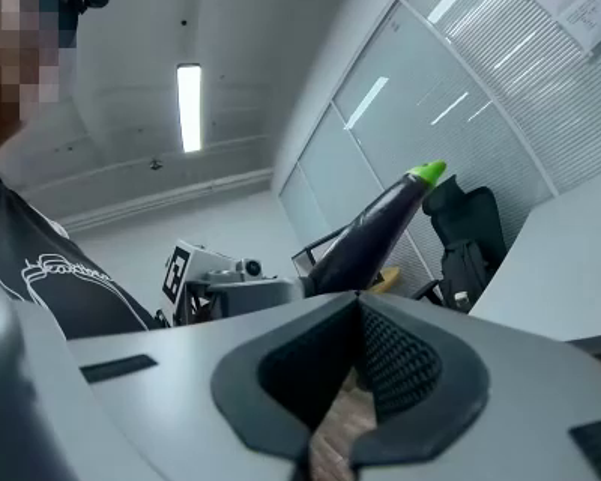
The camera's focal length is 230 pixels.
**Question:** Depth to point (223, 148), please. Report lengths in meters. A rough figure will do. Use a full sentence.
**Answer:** Measured from the camera, point (223, 148) is 3.4 m away.

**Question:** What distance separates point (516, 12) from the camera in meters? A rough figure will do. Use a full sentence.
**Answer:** Point (516, 12) has a depth from the camera of 0.4 m.

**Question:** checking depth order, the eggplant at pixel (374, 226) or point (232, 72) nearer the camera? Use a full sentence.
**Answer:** Depth-wise, of the eggplant at pixel (374, 226) and point (232, 72), the nearer is the eggplant at pixel (374, 226).

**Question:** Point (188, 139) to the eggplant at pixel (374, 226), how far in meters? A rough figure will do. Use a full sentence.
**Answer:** A string stretched from point (188, 139) to the eggplant at pixel (374, 226) would measure 2.9 m.

